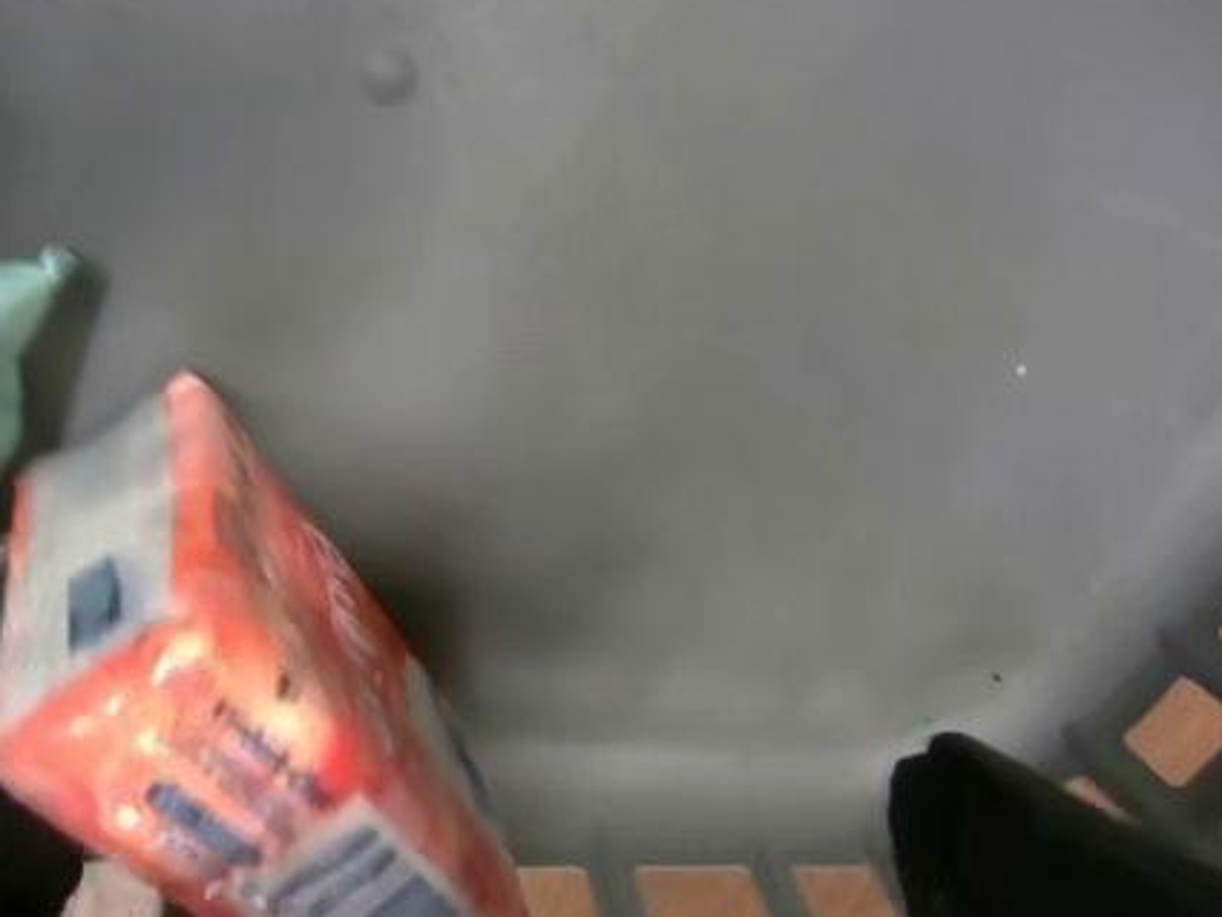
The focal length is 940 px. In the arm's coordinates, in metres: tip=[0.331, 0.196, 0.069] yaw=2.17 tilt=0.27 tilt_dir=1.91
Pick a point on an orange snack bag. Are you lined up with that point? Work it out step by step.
Orange snack bag: pixel (225, 737)
Going straight down, the gripper lands at: (404, 512)
Offset right in the picture ~ -0.025 m
Offset up in the picture ~ 0.013 m (measured in the arm's xy plane; from this camera angle, the point appears below the landing spot)
Picture right, in the arm's axes = (cos(yaw), sin(yaw)) = (cos(2.17), sin(2.17)) = (-0.564, 0.826)
Picture up, in the arm's axes = (-sin(yaw), cos(yaw)) = (-0.826, -0.564)
Move = offset right * picture right + offset up * picture up = -0.025 * (-0.564, 0.826) + 0.013 * (-0.826, -0.564) = (0.003, -0.028) m
New position = tip + move = (0.331, 0.196) + (0.003, -0.028) = (0.334, 0.168) m
Distance to move = sqrt(0.003**2 + (-0.028)**2) = 0.028 m
Lined up (within 0.02 m)? 0.028 >= 0.02, so no
